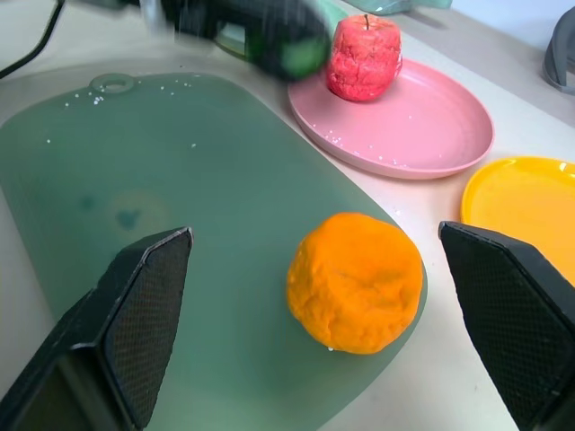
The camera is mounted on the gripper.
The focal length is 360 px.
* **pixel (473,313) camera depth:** 8.4 centimeters
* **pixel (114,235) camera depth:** 22.3 centimeters
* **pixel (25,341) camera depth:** 18.0 centimeters
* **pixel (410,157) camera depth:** 31.2 centimeters
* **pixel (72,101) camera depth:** 29.7 centimeters
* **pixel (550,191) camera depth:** 30.3 centimeters
